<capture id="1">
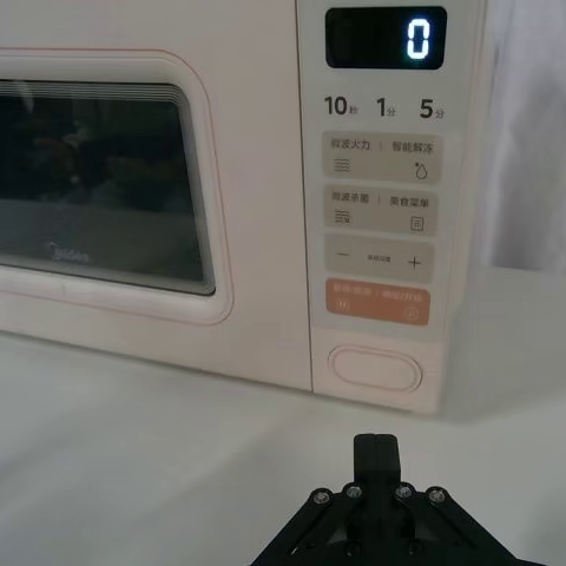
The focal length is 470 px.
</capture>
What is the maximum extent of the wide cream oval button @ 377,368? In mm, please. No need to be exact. About 57 millimeters.
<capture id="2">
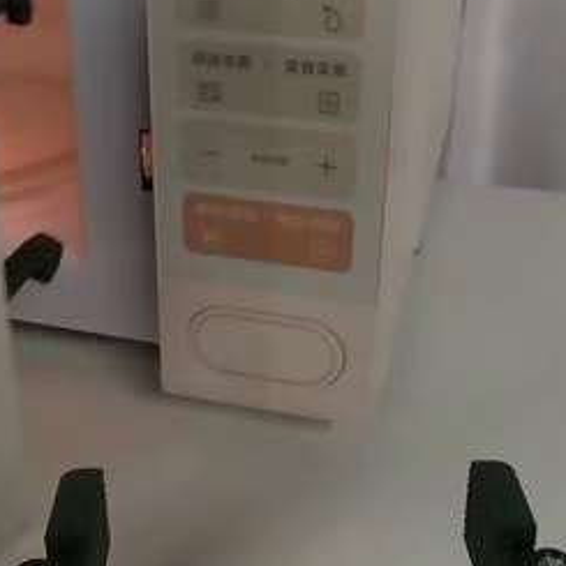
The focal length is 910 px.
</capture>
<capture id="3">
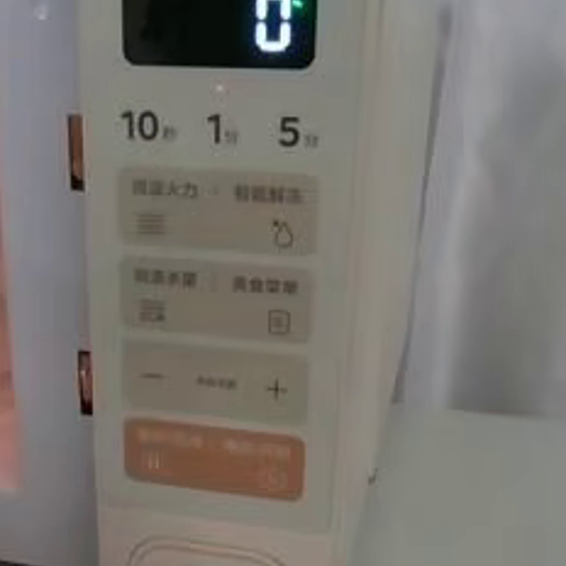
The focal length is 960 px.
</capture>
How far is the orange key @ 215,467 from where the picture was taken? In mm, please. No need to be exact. About 307 millimeters.
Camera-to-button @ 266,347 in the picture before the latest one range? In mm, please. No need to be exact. About 326 millimeters.
